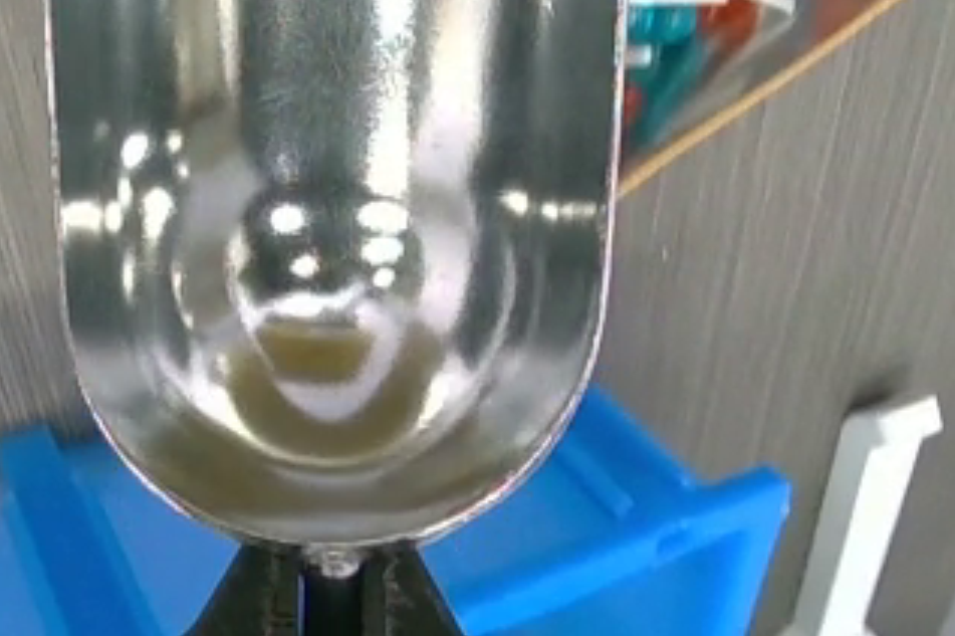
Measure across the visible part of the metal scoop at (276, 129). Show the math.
True size ≈ 5.7 cm
Edges: (52, 129), (616, 129)
Size in the image = 616 - 52 = 564 px
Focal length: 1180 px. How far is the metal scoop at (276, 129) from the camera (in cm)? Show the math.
Depth = focal length × true size / size in the image = 1180 × 5.7 / 564 = 11.9 cm
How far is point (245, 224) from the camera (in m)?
0.117
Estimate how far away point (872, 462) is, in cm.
49.9
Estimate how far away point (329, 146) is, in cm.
11.6
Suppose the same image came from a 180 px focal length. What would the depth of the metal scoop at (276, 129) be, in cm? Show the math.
Depth = focal length × true size / size in the image = 180 × 5.7 / 564 = 1.8 cm
